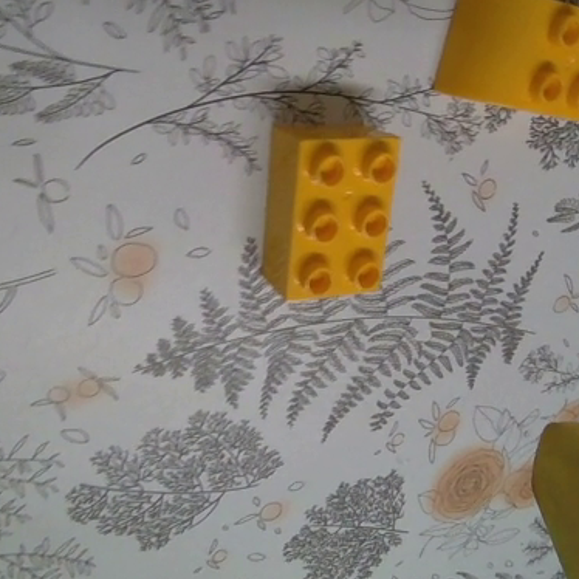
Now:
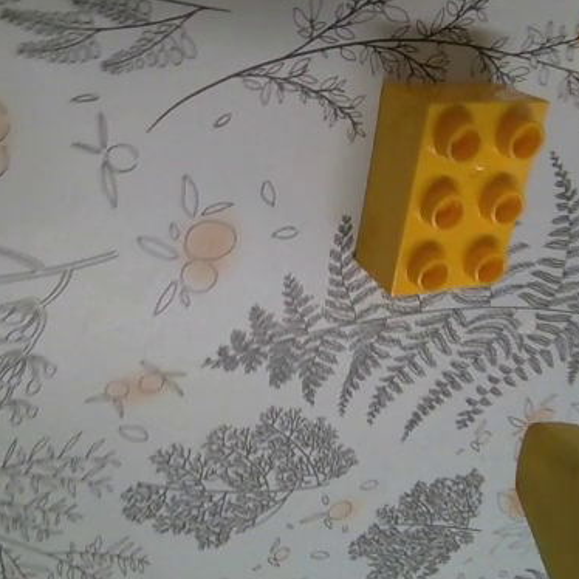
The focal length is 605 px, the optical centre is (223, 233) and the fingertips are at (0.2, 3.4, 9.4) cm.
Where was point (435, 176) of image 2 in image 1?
[313, 199]
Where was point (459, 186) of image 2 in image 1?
[334, 207]
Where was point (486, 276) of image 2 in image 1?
[367, 282]
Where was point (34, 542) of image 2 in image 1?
out of view
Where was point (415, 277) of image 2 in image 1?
[304, 283]
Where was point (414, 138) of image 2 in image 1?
[293, 168]
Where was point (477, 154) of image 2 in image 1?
[342, 179]
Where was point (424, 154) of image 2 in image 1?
[302, 180]
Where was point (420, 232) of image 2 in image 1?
[305, 246]
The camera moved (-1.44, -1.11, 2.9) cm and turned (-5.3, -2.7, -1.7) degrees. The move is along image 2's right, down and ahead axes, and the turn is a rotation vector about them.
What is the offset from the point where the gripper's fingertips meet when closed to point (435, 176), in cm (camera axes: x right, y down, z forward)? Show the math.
Same point in image 1: (313, 199)
Lens distortion: small
With the camera's turn undone = (313, 199) rotated by (5.3, 2.7, 1.7) degrees = (345, 145)
Shift in x = 345 − 435 = -90 px
Pixels from centre = 345 − 223 = 122 px
Depth = (focal length × move right − pixels from centre × move ahead) ÷ shift = (605 × (-1.44) − 122 × 2.9) ÷ (-90) = (-871.2 − 353.8) ÷ (-90) = -1225 ÷ (-90) = 13.6 cm
Right of the camera = (x − centre x) × depth ÷ focal length = (435 − 223) × 13.6 ÷ 605 = 4.8 cm
Down from the camera = (y − centre y) × depth ÷ focal length = (176 − 233) × 13.6 ÷ 605 = -1.3 cm
From the fingertips = (right, down, depth) − fingertips = (4.8, -1.3, 13.6) − (0.2, 3.4, 9.4) = (4.6, -4.7, 4.2) cm
Between the fingers? no
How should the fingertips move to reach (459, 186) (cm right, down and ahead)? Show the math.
Same point in image 1: (334, 207)
Lens distortion: small
With the camera's turn undone = (334, 207) rotated by (5.3, 2.7, 1.7) degrees = (366, 154)
Shift in x = 366 − 459 = -93 px
Pixels from centre = 366 − 223 = 143 px
Depth = (focal length × move right − pixels from centre × move ahead) ÷ shift = (605 × (-1.44) − 143 × 2.9) ÷ (-93) = (-871.2 − 414.7) ÷ (-93) = -1285.9 ÷ (-93) = 13.8 cm
Right of the camera = (x − centre x) × depth ÷ focal length = (459 − 223) × 13.8 ÷ 605 = 5.4 cm
Down from the camera = (y − centre y) × depth ÷ focal length = (186 − 233) × 13.8 ÷ 605 = -1.1 cm
From the fingertips = (right, down, depth) − fingertips = (5.4, -1.1, 13.8) − (0.2, 3.4, 9.4) = (5.2, -4.5, 4.4) cm
Between the fingers? no
